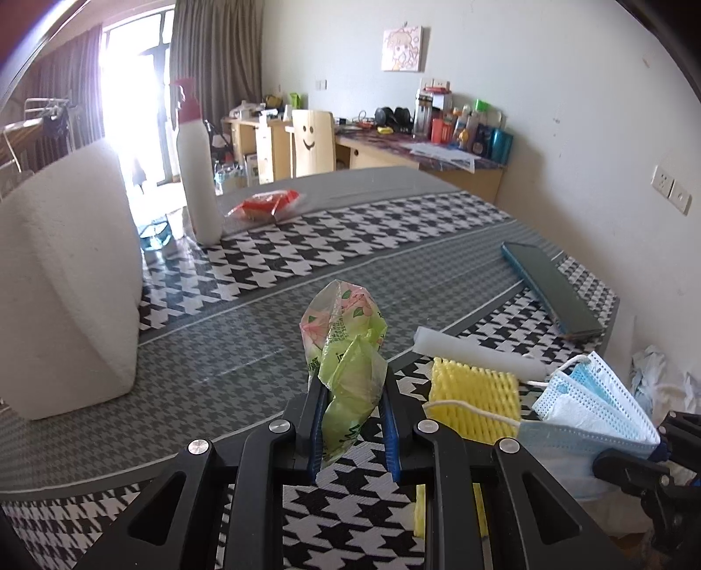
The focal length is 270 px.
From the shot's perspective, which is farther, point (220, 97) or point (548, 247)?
point (220, 97)

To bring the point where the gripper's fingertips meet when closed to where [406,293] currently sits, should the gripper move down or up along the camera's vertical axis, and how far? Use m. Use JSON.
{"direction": "up", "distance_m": 0.046}

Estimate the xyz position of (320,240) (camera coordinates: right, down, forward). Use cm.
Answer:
(-3.6, -7.3, 29.4)

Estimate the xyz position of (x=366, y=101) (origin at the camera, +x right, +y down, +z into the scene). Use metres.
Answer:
(0.093, -1.313, 1.368)

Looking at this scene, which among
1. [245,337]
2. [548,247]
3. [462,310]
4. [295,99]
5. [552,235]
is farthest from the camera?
[295,99]

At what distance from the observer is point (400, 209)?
1.231 ft

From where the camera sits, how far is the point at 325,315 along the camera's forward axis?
0.139 meters

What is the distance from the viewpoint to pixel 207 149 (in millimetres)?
216

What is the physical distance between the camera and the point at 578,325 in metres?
0.203

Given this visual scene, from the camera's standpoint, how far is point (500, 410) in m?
0.143

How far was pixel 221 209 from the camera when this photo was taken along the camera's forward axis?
13.79 inches

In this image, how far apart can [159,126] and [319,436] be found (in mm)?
3945

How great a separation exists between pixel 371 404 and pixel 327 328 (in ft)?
0.145

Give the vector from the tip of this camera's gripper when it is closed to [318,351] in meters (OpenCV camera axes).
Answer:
(-0.015, -0.014, -0.007)

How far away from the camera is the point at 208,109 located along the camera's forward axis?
234.1 centimetres

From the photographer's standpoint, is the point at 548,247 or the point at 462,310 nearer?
the point at 462,310

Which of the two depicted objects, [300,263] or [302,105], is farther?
[302,105]

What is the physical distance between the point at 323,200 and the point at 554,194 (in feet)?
3.191

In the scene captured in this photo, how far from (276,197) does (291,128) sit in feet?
3.696

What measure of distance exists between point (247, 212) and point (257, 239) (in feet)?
0.204

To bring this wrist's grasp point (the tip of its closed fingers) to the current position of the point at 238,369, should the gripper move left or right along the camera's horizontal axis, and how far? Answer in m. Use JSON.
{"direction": "left", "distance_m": 0.078}

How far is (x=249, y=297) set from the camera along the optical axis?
22.2 centimetres

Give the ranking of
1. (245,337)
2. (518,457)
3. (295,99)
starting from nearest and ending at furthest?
(518,457) < (245,337) < (295,99)

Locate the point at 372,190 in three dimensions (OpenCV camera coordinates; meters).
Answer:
(0.034, -0.192, 0.424)

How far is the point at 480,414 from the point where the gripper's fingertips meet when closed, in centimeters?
8.2

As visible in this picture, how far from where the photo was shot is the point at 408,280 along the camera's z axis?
25.1 centimetres

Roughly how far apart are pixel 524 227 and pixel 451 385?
389mm
